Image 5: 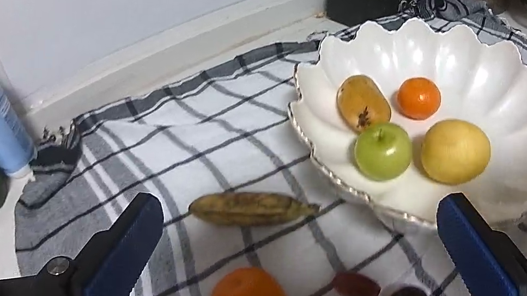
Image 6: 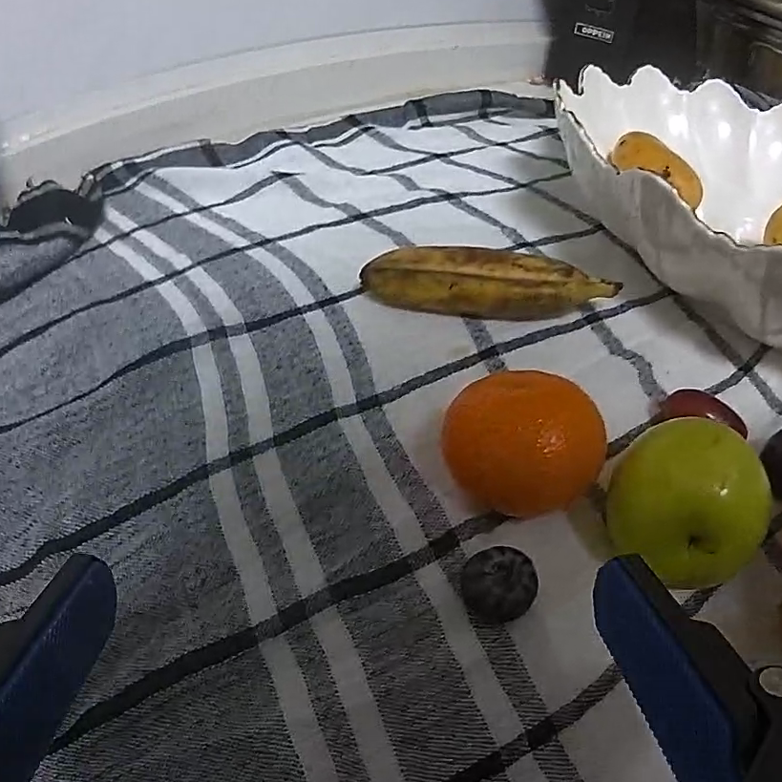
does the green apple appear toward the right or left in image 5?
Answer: right
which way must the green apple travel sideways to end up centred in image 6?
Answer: left
